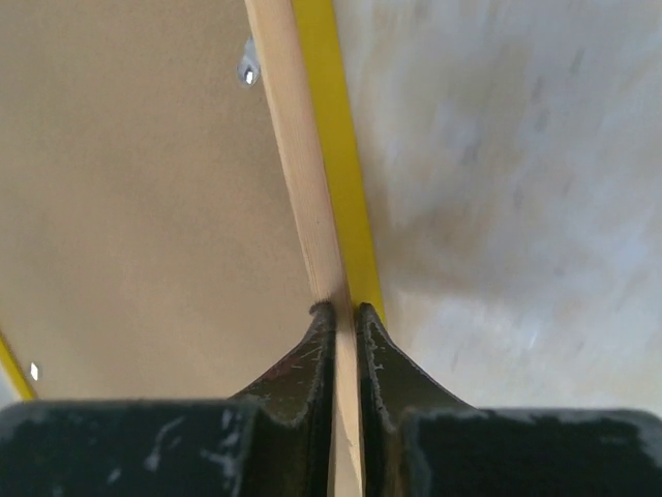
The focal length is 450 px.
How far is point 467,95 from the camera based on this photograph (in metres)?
0.12

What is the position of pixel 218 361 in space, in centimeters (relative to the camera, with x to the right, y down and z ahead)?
(-5.5, 5.6, 22.6)

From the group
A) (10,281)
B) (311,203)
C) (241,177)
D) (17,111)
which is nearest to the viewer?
(311,203)

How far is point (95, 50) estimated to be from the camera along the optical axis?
0.595ft

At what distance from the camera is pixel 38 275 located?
0.968ft

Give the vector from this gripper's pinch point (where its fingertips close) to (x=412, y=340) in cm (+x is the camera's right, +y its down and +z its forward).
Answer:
(2.3, 1.2, 1.3)

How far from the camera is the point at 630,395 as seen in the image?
0.415ft

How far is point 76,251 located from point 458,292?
21.4 centimetres

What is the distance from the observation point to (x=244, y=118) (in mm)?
156

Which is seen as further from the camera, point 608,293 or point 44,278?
point 44,278

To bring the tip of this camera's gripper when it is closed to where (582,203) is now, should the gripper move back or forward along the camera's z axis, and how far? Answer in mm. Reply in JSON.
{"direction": "back", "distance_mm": 36}

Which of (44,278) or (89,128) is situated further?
(44,278)

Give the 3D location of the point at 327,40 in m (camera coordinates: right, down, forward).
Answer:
(-0.001, -0.060, 0.131)

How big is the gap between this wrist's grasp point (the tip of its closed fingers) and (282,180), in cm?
5.1

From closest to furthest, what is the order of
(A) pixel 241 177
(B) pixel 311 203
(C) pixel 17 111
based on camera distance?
1. (B) pixel 311 203
2. (A) pixel 241 177
3. (C) pixel 17 111

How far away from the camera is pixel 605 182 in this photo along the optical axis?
0.354 ft

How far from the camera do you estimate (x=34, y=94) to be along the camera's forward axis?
8.46 inches

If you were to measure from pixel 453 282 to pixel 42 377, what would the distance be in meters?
0.37

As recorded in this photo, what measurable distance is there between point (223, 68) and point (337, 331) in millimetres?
97

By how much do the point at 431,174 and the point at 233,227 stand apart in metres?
0.09

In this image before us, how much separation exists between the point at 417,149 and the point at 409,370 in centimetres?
6.9

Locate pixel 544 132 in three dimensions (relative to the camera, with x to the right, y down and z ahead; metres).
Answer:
(0.055, -0.030, 0.111)

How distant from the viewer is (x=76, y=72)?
0.634ft

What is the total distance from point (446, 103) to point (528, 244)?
0.152 ft

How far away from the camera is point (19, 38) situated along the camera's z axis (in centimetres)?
20.4

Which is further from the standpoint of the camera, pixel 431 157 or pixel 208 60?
pixel 208 60

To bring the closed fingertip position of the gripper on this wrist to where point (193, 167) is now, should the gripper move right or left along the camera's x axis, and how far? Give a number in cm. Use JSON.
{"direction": "left", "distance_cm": 6.0}
